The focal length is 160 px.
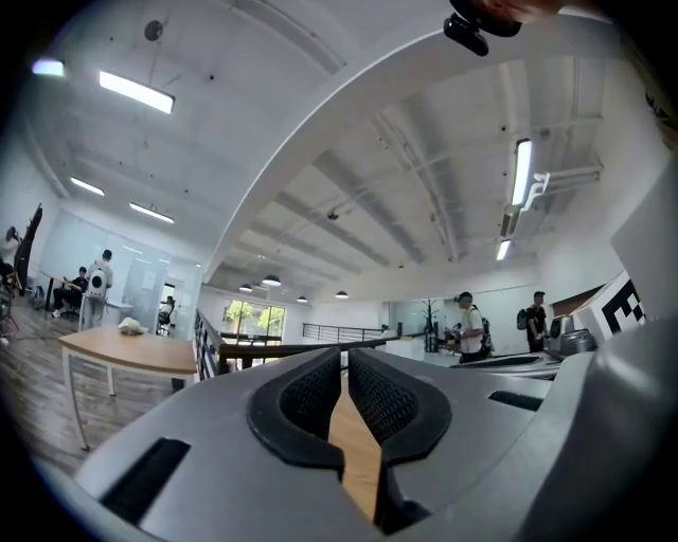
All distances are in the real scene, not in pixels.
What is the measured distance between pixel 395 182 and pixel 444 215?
4.085 feet

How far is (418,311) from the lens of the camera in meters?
5.319

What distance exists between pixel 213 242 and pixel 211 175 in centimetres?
238.6

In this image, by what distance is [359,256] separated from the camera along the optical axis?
5762 millimetres

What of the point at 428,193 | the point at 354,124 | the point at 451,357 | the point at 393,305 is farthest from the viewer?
the point at 393,305

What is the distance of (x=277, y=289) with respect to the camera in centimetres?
671.2

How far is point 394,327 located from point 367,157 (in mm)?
5459

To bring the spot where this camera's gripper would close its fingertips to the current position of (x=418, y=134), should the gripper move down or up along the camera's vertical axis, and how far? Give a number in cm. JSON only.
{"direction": "up", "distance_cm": 184.3}

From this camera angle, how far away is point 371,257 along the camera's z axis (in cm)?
552.6

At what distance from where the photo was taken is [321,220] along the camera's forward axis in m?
3.936

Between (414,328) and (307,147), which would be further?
(414,328)

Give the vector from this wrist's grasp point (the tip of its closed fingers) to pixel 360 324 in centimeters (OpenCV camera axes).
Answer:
(74.1, 208.8, 598.5)

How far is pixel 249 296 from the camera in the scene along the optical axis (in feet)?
19.978

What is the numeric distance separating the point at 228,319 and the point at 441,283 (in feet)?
26.623

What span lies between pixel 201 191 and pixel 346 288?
6.018 m

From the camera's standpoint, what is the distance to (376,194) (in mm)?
2922

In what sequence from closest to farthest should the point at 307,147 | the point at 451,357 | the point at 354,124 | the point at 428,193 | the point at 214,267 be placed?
the point at 354,124 < the point at 307,147 < the point at 451,357 < the point at 428,193 < the point at 214,267

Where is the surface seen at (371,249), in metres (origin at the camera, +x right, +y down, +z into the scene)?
(1.001, -0.712, 5.326)

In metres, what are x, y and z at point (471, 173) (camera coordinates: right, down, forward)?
(2.115, -1.585, 1.933)

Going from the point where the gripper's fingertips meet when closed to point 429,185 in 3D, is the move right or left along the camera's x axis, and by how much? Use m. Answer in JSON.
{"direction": "right", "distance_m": 1.433}

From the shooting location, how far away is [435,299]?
15.946 ft

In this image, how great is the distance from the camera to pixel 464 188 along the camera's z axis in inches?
89.43

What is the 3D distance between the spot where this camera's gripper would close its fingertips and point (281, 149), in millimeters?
1106

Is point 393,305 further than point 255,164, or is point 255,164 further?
point 393,305

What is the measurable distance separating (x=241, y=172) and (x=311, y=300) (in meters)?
6.075

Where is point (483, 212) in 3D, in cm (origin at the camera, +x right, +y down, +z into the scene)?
(304.9, -125.2, 266.3)
